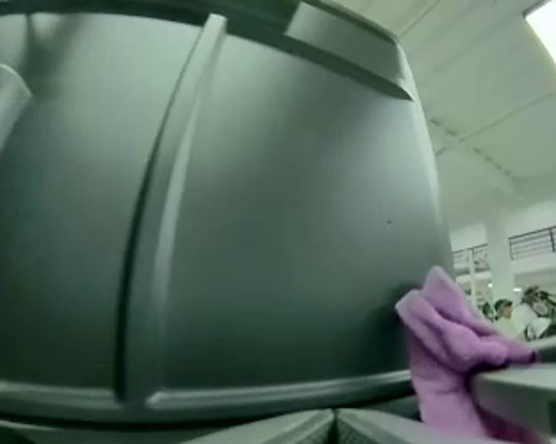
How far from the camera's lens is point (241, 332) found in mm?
146

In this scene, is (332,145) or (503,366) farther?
(332,145)

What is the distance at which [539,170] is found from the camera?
2294 millimetres

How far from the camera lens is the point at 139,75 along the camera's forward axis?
0.198m

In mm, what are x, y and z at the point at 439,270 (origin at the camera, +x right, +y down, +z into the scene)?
(119, 32, 174)

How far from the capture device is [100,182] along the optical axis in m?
0.156

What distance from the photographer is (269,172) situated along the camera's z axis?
0.198 meters

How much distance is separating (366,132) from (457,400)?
0.797 ft

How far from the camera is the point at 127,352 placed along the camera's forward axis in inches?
4.84

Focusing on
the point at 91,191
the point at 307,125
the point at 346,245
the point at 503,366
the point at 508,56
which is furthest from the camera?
the point at 508,56

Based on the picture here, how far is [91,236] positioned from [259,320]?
0.353ft

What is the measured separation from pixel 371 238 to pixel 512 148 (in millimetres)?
3079

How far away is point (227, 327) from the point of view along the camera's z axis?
145mm

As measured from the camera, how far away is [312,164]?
21.5cm

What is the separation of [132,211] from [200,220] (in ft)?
0.132

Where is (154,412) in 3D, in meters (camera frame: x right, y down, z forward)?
(-0.067, 0.092, 0.111)

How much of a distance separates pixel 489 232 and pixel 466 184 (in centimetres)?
77.0

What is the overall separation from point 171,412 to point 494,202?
402.3 cm

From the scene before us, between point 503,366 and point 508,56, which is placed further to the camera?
point 508,56

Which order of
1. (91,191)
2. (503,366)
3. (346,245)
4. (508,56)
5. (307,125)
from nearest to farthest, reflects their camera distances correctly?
(503,366) < (91,191) < (346,245) < (307,125) < (508,56)

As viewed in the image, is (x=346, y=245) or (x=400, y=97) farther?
(x=400, y=97)

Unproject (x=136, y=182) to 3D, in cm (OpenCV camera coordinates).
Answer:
(-8.6, -2.6, 16.3)

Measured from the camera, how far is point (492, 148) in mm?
2230
